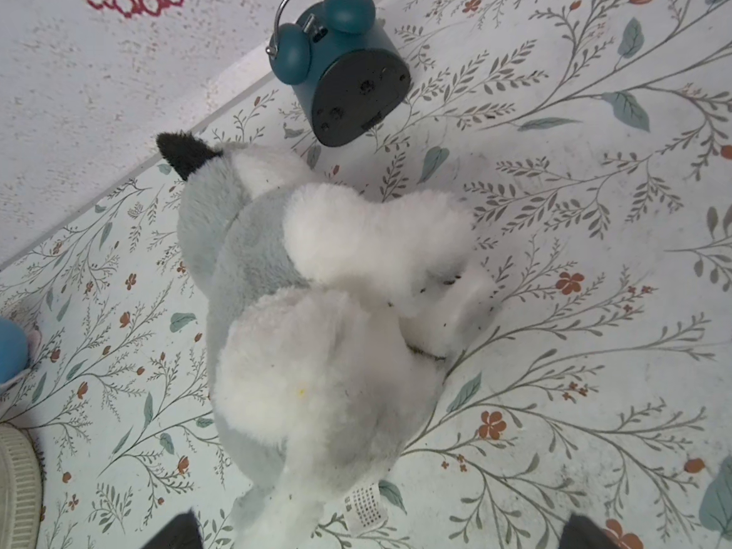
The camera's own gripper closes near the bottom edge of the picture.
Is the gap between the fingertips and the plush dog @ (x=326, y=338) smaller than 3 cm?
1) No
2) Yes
1
